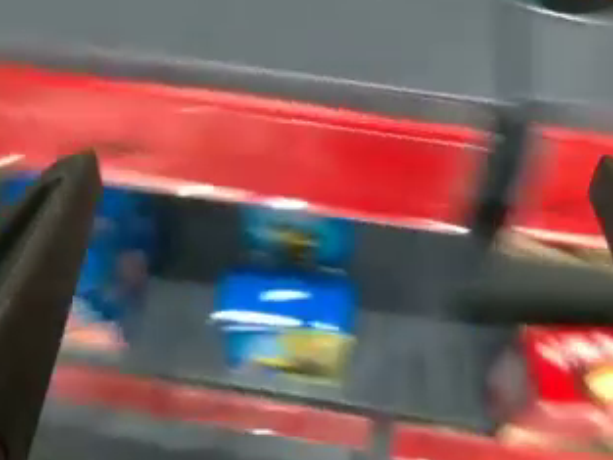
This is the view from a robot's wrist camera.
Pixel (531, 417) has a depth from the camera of fifty centimetres.
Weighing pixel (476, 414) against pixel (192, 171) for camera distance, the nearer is pixel (192, 171).
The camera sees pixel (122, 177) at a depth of twenty-four centimetres.
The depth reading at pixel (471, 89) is twenty-one centimetres.
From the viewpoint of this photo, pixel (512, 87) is twenty-one centimetres away.
